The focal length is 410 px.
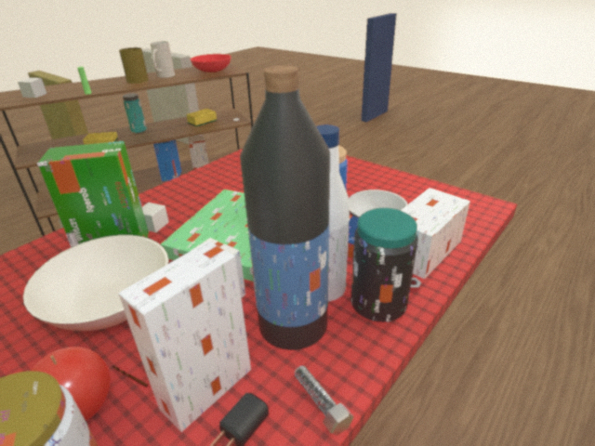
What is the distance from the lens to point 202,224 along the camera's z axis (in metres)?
0.68

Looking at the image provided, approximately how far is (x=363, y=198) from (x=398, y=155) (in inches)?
82.54

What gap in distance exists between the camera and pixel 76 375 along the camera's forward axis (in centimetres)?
39.0

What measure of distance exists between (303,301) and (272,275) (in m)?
0.05

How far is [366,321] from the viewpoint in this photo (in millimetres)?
523

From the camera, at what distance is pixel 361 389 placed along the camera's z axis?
44.2cm

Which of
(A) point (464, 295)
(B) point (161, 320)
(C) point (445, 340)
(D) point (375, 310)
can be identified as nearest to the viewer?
(B) point (161, 320)

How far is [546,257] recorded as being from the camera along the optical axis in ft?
5.87

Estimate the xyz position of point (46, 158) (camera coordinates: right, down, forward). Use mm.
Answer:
(-349, -90, 570)

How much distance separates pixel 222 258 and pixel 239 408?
0.499ft

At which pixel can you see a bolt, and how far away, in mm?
[333, 413], 393 mm

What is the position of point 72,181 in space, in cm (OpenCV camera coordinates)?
(-31.9, -5.9, 58.1)

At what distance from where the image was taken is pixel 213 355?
404mm

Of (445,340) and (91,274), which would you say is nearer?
(91,274)

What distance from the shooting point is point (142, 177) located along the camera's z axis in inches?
65.87

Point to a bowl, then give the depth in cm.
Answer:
[91,282], 58.9 cm

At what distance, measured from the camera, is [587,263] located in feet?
5.74

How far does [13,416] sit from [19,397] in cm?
1.7

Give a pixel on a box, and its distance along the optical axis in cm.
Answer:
[190, 331], 36.6 cm

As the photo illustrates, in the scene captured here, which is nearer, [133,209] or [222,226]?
[133,209]
